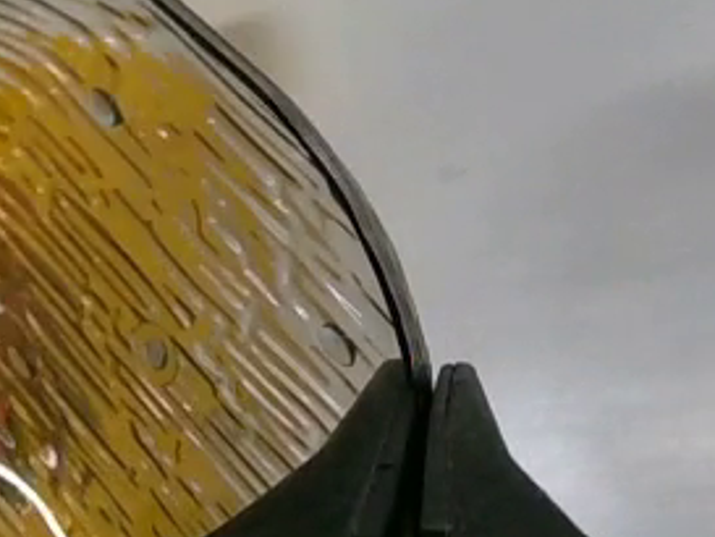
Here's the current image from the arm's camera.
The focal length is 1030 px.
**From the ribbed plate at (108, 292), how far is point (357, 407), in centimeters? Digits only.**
7.0

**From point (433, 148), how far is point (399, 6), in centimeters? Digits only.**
5.8

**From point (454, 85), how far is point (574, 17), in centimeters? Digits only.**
5.1

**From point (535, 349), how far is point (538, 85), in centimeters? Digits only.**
9.1

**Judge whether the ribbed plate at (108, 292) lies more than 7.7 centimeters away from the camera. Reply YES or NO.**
YES

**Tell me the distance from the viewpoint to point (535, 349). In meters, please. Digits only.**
0.343

